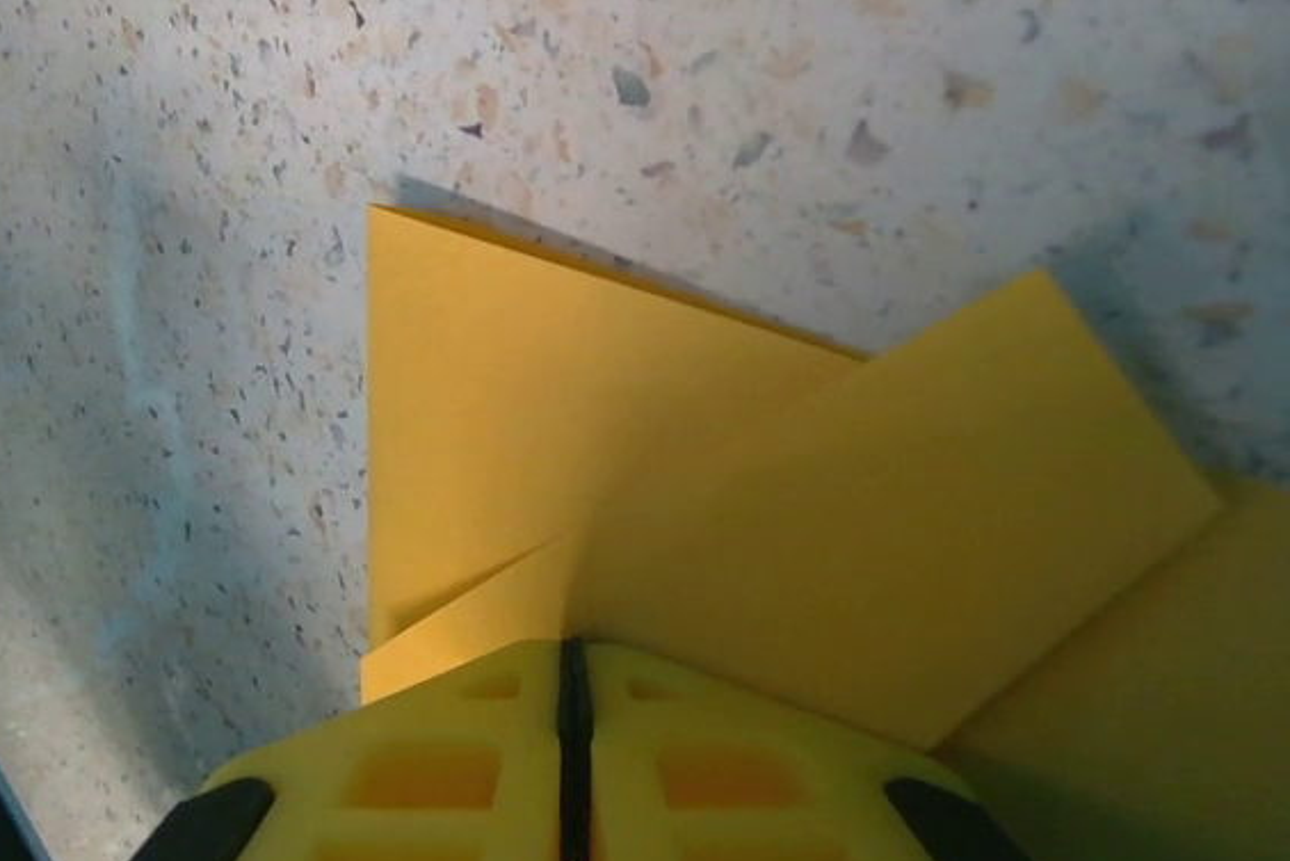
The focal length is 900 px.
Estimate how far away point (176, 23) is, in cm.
12.4
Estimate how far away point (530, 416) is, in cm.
8.9
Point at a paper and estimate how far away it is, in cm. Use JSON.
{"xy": [871, 549], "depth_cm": 6.7}
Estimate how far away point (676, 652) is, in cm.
8.2
